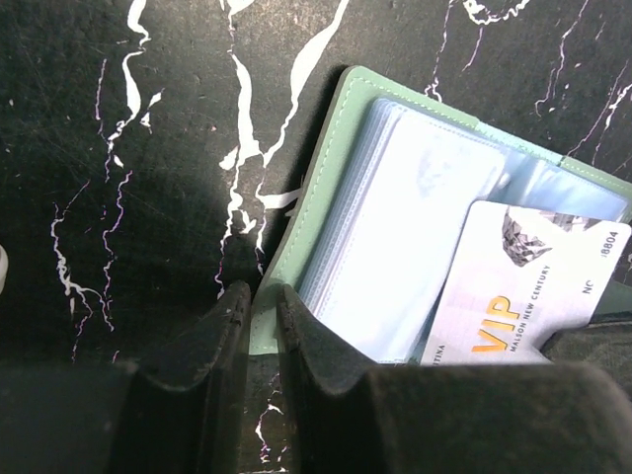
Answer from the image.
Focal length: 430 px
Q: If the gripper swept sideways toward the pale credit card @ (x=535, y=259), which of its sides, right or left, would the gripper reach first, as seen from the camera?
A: left
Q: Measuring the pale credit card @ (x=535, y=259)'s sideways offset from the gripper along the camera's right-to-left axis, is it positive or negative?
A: negative
